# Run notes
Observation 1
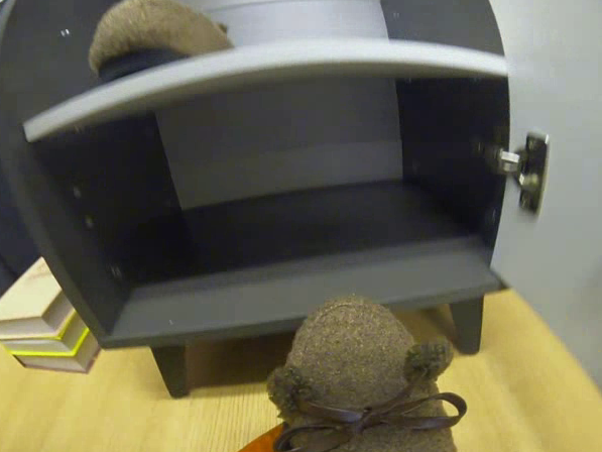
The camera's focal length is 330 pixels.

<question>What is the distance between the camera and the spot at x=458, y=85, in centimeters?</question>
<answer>~23.4 cm</answer>
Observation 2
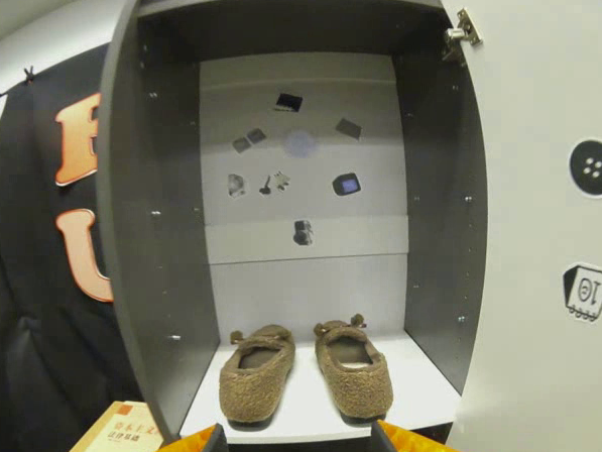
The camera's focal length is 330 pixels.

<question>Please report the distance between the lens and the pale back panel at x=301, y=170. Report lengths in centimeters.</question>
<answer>~55.2 cm</answer>
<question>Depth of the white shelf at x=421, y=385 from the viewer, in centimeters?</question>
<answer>~35.8 cm</answer>
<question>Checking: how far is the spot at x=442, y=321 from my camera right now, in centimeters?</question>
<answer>~40.8 cm</answer>
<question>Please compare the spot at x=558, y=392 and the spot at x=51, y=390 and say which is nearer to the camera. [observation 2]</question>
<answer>the spot at x=558, y=392</answer>
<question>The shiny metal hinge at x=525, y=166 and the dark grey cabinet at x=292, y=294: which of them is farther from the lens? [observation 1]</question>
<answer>the dark grey cabinet</answer>
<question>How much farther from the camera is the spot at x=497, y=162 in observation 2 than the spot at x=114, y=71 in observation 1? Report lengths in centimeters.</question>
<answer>8.8 cm</answer>
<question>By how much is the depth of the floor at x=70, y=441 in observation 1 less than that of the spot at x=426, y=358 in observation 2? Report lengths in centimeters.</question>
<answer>24.1 cm</answer>
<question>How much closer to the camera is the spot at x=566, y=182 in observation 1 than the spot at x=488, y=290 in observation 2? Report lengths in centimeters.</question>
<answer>14.0 cm</answer>
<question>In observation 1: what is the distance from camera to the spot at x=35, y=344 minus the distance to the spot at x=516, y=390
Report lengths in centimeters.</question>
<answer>~6.8 cm</answer>
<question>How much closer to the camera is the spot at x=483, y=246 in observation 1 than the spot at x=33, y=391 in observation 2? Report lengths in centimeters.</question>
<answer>30.4 cm</answer>
